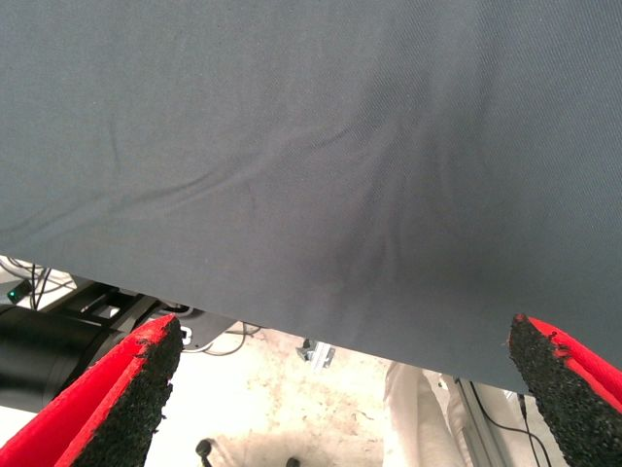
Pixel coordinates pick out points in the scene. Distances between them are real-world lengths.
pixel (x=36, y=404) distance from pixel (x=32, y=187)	39.2 centimetres.
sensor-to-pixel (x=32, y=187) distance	21.1 centimetres.
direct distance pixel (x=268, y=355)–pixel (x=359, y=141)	141.7 centimetres.
